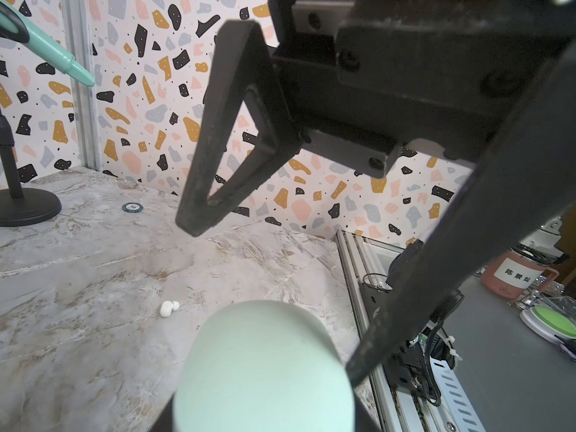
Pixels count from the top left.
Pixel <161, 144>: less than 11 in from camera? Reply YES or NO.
NO
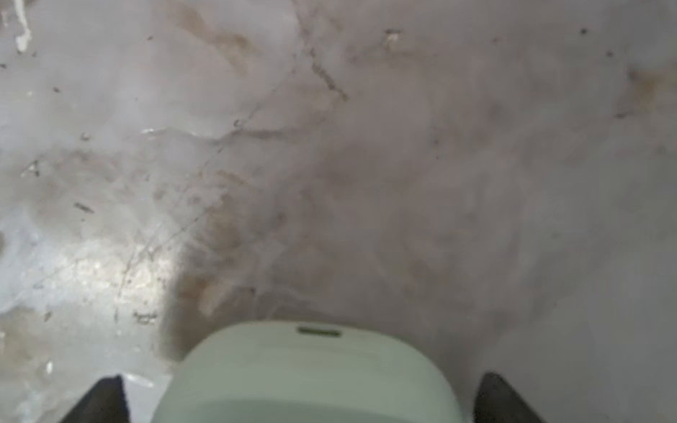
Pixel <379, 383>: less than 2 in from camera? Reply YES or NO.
NO
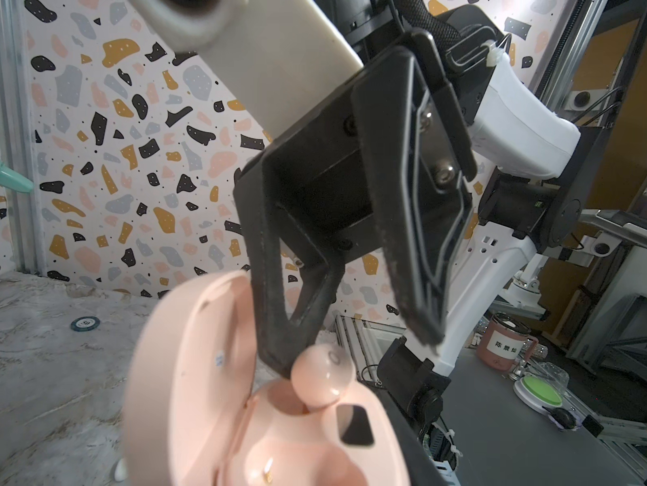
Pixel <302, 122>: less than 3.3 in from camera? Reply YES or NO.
NO
